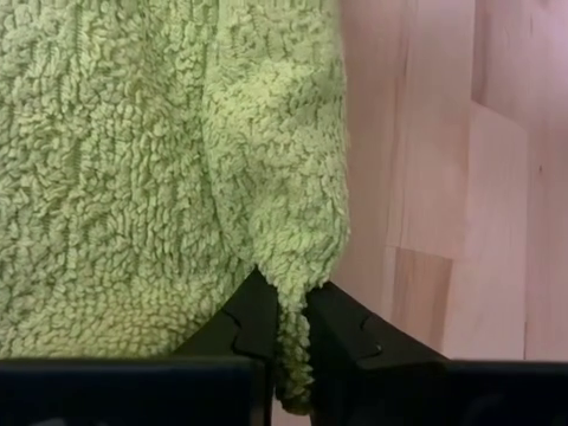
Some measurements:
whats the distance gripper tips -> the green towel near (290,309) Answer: About 2.6 cm.
